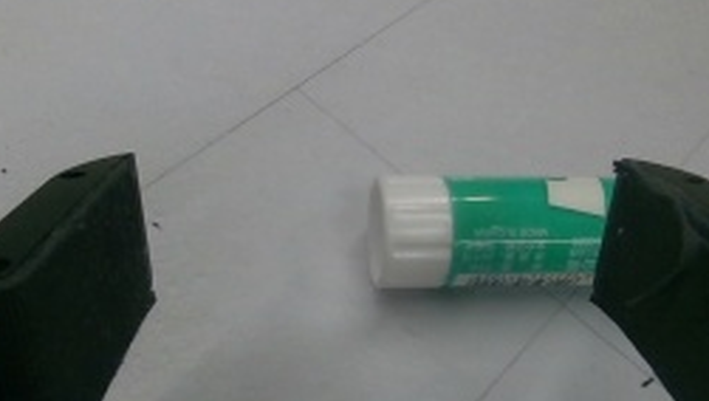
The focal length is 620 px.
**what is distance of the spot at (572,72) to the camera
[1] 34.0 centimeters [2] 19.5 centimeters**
2

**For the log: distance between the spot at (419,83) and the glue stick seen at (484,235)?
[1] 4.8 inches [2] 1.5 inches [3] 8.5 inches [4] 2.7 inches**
4

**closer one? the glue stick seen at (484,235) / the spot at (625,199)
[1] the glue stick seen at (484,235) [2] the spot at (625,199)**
2

